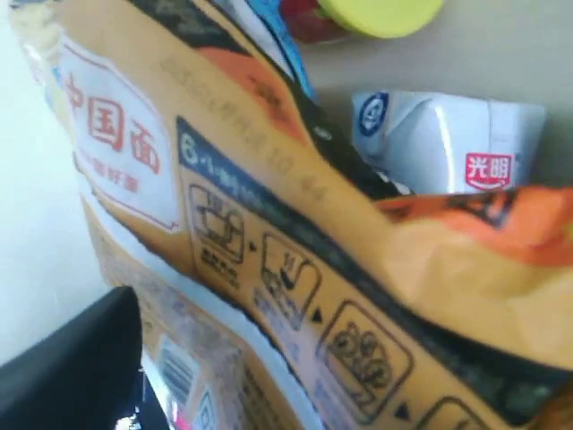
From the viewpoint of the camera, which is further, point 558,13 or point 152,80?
point 558,13

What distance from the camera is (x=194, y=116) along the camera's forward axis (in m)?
0.083

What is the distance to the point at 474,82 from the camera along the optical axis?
15.8 centimetres

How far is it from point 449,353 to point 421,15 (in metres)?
0.138

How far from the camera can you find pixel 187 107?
0.083 metres

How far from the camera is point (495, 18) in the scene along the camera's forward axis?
0.150 metres

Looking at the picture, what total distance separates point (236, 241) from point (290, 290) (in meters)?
0.014

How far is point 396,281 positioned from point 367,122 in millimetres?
76

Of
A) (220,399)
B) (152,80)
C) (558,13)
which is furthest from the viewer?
(558,13)

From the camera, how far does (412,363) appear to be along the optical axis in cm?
6.5

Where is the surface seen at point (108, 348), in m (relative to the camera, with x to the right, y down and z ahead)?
(-0.033, 0.028, 0.083)

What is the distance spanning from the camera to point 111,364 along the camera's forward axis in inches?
3.12

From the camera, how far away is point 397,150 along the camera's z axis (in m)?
0.123

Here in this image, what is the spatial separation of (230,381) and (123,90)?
69mm

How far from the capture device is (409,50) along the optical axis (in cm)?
18.2

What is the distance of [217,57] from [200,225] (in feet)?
0.109

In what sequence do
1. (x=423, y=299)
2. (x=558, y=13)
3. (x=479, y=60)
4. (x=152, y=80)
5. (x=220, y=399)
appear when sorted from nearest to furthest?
1. (x=423, y=299)
2. (x=152, y=80)
3. (x=220, y=399)
4. (x=558, y=13)
5. (x=479, y=60)

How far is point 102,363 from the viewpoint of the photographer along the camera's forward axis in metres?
0.078

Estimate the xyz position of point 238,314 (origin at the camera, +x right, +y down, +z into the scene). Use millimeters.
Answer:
(-10, 26, 96)

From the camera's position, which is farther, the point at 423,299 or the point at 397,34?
the point at 397,34

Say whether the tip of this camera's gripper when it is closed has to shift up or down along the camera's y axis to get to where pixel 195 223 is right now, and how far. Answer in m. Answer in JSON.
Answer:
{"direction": "up", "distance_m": 0.026}

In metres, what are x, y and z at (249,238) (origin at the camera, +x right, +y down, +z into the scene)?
(-0.007, 0.008, 0.083)

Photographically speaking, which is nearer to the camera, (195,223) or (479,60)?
(195,223)

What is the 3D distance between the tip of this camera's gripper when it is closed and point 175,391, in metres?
0.036

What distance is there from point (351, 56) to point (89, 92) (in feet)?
0.463

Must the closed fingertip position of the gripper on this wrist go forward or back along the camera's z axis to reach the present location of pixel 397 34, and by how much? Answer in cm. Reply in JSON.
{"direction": "forward", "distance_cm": 4.0}

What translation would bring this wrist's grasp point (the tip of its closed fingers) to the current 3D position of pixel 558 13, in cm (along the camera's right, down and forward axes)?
(8.2, -8.7, 1.3)
